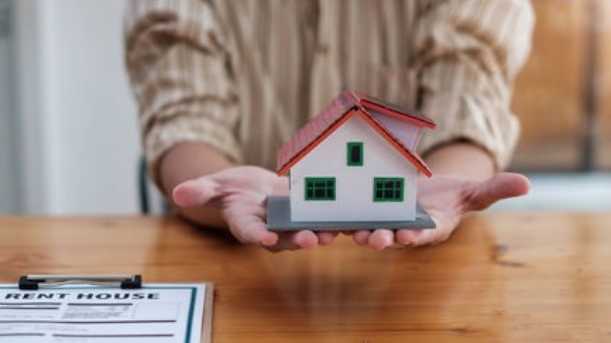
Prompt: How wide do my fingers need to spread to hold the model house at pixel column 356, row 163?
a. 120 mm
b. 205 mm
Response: a. 120 mm

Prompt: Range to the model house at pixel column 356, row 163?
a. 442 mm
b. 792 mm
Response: b. 792 mm

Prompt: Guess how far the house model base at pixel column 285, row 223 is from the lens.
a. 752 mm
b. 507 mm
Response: a. 752 mm

